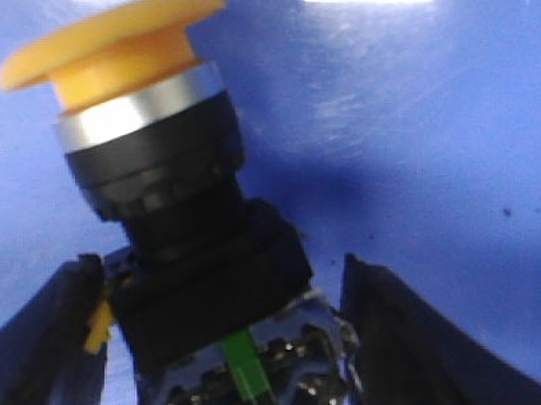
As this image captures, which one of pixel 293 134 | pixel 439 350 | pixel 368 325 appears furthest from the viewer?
pixel 293 134

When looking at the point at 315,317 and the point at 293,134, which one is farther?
the point at 293,134

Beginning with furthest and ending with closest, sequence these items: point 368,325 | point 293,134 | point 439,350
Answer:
point 293,134
point 368,325
point 439,350

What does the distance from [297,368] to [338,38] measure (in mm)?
66

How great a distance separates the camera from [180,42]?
10.6cm

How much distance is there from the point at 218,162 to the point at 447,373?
0.05 metres

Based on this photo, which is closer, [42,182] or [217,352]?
[217,352]

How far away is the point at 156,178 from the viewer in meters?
0.10

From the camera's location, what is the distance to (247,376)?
107 millimetres

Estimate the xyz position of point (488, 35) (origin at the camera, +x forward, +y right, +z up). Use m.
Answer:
(0.134, 0.043, 0.034)

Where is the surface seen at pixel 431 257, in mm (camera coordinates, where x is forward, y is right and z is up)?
(150, 35, -12)

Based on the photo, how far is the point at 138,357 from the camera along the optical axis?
10.7 cm

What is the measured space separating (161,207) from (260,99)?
0.145ft

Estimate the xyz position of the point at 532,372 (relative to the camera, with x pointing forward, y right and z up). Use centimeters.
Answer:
(15.7, 5.9, -3.8)

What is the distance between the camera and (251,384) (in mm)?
107

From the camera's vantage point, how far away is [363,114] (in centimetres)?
14.1

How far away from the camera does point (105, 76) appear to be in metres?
0.10

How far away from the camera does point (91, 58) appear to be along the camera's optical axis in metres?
0.10

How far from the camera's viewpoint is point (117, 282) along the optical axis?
11.3cm

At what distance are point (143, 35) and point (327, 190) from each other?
6.0 cm

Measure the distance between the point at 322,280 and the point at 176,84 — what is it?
68 millimetres

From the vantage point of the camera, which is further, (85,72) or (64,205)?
(64,205)

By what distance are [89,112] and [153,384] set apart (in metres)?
0.04
